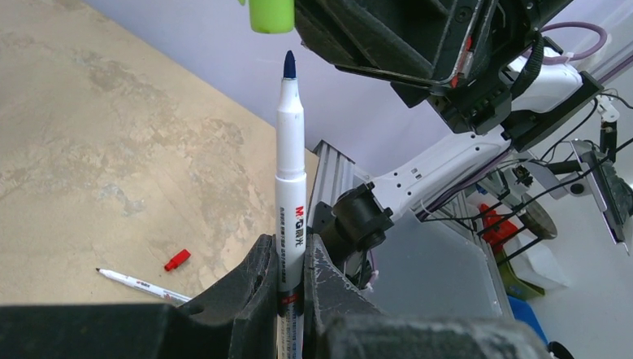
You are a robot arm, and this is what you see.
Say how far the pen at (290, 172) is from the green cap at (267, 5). 4.4cm.
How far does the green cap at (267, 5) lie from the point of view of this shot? 8.2cm.
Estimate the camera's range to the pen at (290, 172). 10.3cm.
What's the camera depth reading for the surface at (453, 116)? 28.2cm.
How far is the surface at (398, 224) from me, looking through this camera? 80.7cm.
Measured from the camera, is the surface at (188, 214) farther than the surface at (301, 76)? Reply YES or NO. NO.
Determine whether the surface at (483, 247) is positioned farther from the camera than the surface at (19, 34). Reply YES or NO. YES.
